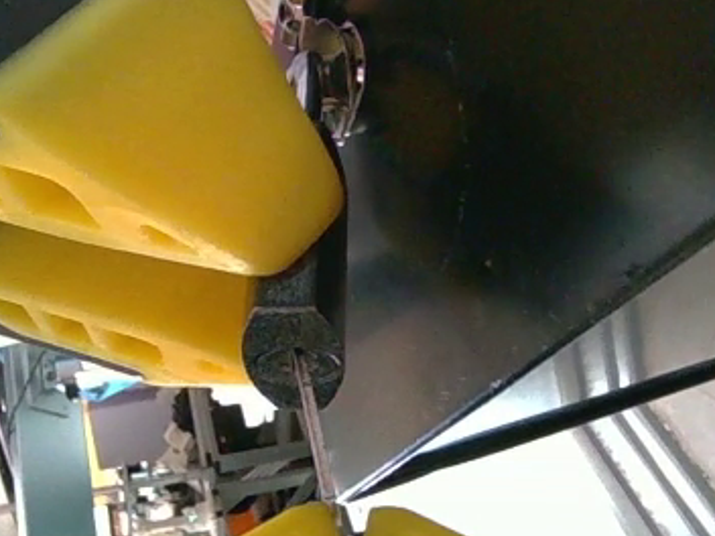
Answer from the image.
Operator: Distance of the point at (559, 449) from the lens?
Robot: 18.6 in.
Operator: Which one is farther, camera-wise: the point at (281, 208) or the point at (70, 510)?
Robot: The point at (70, 510).
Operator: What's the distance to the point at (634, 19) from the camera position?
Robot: 2.9 in.
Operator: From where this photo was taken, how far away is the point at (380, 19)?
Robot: 4.7 in.
